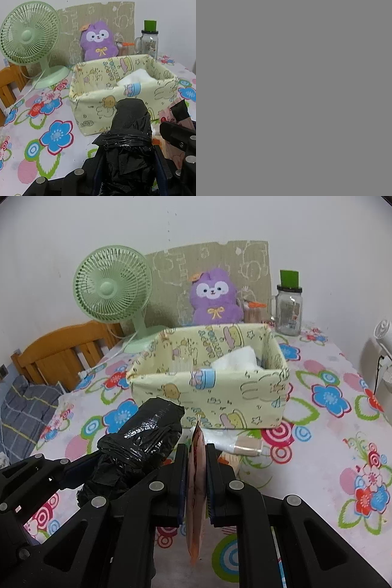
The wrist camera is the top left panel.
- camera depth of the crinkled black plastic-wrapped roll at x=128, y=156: 8.9 cm
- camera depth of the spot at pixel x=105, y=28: 51.0 cm
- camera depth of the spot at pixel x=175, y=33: 58.0 cm
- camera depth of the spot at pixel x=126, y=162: 8.5 cm
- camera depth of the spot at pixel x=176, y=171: 5.6 cm
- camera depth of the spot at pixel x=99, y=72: 33.5 cm
